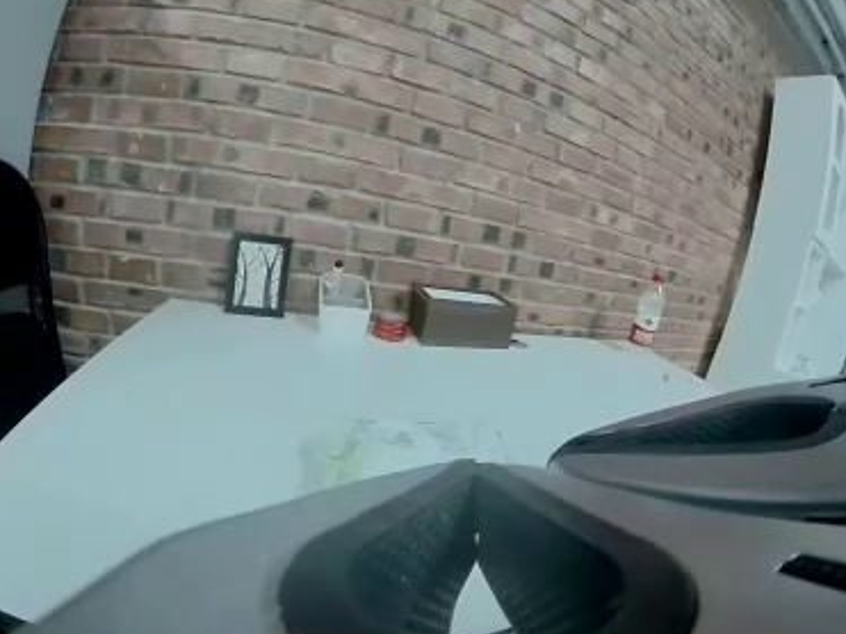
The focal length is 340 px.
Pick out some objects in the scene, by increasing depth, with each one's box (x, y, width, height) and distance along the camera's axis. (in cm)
- black picture frame: [223, 233, 71, 84], 59.4 cm
- red can: [372, 312, 36, 30], 62.4 cm
- brown box: [408, 285, 110, 64], 63.9 cm
- white container: [317, 262, 55, 82], 65.5 cm
- clear plastic bottle: [629, 271, 37, 76], 83.5 cm

